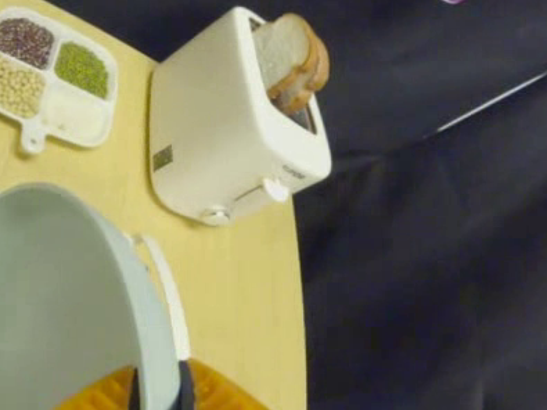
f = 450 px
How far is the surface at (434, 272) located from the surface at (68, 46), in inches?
30.7 inches

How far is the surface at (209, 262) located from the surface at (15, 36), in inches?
15.0 inches

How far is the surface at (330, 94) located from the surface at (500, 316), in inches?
22.7 inches

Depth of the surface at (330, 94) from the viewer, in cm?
83.5 centimeters

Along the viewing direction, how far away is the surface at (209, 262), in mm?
523 millimeters

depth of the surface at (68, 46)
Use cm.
47.2 centimeters

